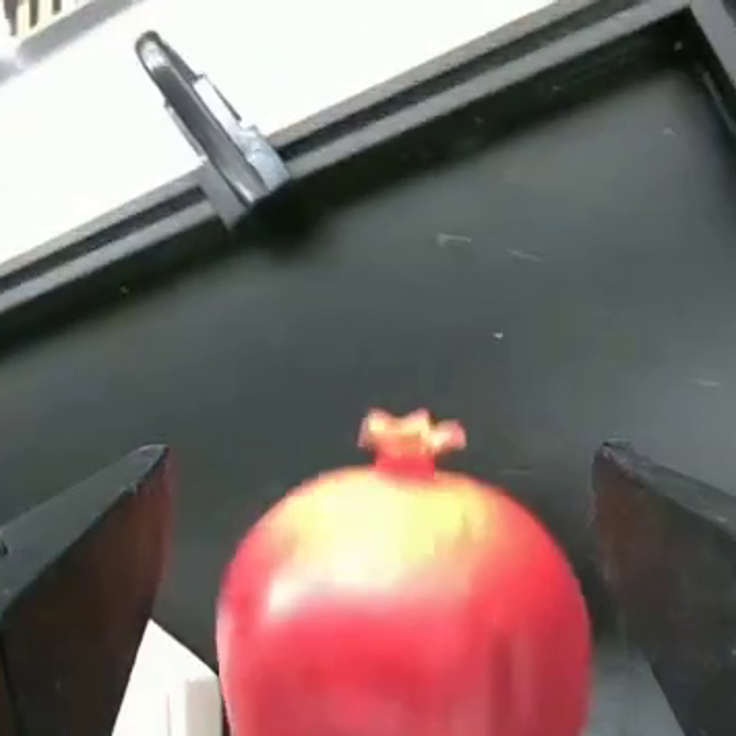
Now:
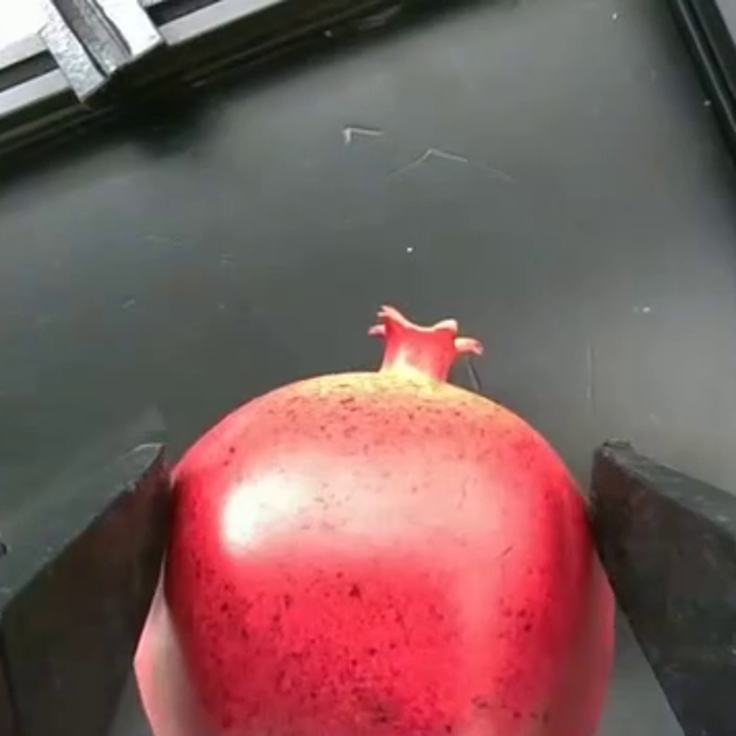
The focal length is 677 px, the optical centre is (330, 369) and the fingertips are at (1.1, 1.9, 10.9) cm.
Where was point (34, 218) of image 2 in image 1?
[183, 316]
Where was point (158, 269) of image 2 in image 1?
[279, 357]
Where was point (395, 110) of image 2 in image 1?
[478, 217]
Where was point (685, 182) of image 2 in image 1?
out of view
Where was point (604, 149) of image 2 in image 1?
[665, 245]
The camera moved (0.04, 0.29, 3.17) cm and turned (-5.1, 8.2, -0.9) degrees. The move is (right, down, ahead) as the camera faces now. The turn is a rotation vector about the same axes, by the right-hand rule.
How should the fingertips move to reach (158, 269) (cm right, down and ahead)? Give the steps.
In image 1: (279, 357)
Lens distortion: small
Without the rotation = (279, 357) rotated by (5.1, -8.2, 0.9) degrees = (180, 294)
Shift in y = 294 − 269 = 25 px
Pixels from centre = 294 − 369 = -75 px
Depth = (focal length × move down − pixels from centre × move ahead) ÷ shift = (677 × 0.29 − (-75) × 3.17) ÷ 25 = (196.33 − (-237.75)) ÷ 25 = 434.08 ÷ 25 = 17.4 cm
Right of the camera = (x − centre x) × depth ÷ focal length = (158 − 330) × 17.4 ÷ 677 = -4.4 cm
Down from the camera = (y − centre y) × depth ÷ focal length = (269 − 369) × 17.4 ÷ 677 = -2.6 cm
Offset = (right, down, depth) − fingertips = (-4.4, -2.6, 17.4) − (1.1, 1.9, 10.9) = (-5.5, -4.5, 6.5) cm
Is that point where the fingertips would close? no
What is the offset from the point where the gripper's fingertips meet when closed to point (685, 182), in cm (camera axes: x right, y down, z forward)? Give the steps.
In image 1: out of view, so can't triangulate
Estimated depth ≈ 14.9 cm
Right of the camera = (x − centre x) × depth ÷ focal length = (685 − 330) × 14.9 ÷ 677 = 7.8 cm
Down from the camera = (y − centre y) × depth ÷ focal length = (182 − 369) × 14.9 ÷ 677 = -4.1 cm
Offset = (right, down, depth) − fingertips = (7.8, -4.1, 14.9) − (1.1, 1.9, 10.9) = (6.7, -6.0, 4.0) cm
Is that point where the fingertips would close? no
